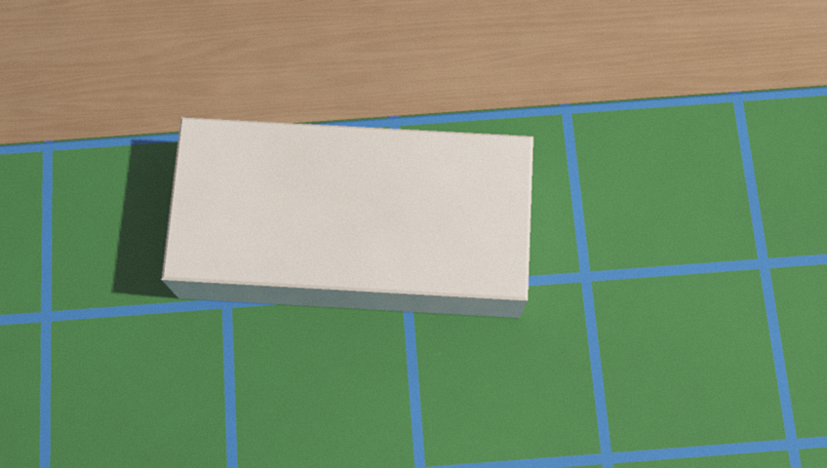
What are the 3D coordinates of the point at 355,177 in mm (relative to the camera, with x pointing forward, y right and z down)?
(350, -17, -17)

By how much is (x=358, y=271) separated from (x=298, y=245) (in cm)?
1.9

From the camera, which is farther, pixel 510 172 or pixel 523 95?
pixel 523 95

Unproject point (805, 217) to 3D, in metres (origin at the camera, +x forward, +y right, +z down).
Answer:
(0.376, 0.126, -0.005)

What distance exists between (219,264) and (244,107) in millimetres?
963

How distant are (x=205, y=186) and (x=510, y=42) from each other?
0.991 metres

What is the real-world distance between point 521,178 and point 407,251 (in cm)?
4.1

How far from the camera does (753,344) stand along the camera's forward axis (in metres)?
0.365

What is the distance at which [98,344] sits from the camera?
0.366 meters

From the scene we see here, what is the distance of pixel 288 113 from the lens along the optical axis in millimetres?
1284

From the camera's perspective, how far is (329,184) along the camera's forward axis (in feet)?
1.148

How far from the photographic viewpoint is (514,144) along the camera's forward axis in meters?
0.353

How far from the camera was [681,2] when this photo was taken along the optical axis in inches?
51.85

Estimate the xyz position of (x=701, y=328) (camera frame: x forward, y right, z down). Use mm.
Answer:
(366, 91, 30)

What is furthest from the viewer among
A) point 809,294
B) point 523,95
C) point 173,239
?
point 523,95

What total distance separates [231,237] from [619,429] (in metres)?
0.132

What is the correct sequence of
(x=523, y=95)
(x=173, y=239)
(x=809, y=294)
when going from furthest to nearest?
(x=523, y=95) > (x=809, y=294) > (x=173, y=239)

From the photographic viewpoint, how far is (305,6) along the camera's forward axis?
131.8 centimetres

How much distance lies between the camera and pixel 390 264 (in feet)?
1.126

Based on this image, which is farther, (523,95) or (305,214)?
(523,95)

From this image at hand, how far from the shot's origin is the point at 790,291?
1.211 feet

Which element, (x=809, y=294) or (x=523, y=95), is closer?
(x=809, y=294)

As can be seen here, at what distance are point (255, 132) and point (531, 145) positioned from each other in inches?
3.29
